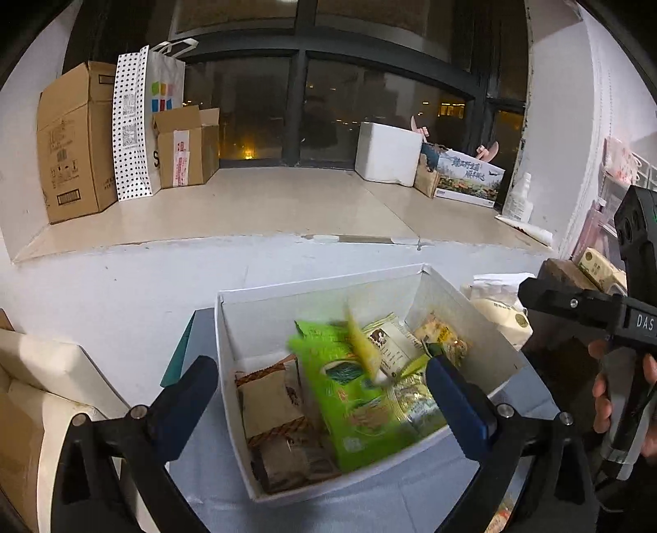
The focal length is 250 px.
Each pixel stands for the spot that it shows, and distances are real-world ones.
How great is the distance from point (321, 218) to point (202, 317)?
0.851 feet

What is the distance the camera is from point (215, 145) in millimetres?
623

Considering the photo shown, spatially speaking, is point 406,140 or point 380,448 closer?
point 380,448

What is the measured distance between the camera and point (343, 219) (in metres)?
0.424

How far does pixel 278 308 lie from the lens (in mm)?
289

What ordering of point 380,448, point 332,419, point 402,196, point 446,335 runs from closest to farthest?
point 380,448 → point 332,419 → point 446,335 → point 402,196

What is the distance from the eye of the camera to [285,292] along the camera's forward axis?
281 millimetres

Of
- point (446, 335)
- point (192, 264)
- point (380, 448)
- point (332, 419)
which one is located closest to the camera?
point (380, 448)

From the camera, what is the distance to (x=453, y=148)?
83.5 centimetres

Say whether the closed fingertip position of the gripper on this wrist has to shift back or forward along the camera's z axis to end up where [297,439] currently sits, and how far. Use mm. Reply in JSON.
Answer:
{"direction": "forward", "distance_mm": 68}

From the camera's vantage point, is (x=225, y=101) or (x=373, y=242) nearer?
(x=373, y=242)

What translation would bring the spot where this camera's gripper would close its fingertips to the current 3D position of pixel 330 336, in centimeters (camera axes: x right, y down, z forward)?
(0.8, 2.8, 16.6)

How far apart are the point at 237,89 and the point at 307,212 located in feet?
1.942

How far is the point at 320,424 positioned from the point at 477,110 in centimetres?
115.1

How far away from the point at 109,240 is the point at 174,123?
0.337 m

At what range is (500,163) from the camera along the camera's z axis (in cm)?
69.9

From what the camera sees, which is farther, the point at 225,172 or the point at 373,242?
the point at 225,172

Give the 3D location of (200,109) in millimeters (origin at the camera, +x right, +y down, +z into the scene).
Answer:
(-410, -580, 615)

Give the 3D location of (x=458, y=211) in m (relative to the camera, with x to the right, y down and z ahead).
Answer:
(0.359, -0.195, 0.589)

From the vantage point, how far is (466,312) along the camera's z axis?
0.931 ft

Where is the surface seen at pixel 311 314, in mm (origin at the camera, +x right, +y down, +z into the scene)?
(-16, 38, 313)

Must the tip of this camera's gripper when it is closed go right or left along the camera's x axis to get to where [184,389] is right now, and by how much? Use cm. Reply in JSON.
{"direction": "left", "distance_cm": 5.2}

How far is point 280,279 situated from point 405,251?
210mm

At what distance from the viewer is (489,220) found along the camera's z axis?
58.6 centimetres

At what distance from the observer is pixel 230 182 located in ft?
1.900

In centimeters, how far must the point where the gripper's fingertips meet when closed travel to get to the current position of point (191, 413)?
7.5

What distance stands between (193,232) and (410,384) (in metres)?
0.358
